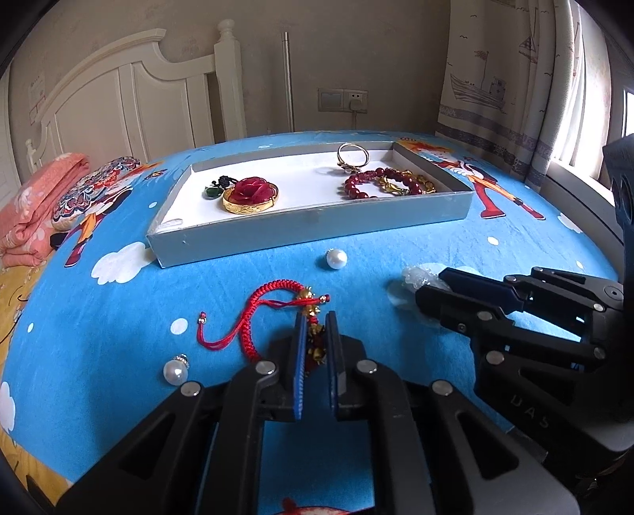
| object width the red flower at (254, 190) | 1.7 inches |
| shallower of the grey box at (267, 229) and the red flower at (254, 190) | the grey box |
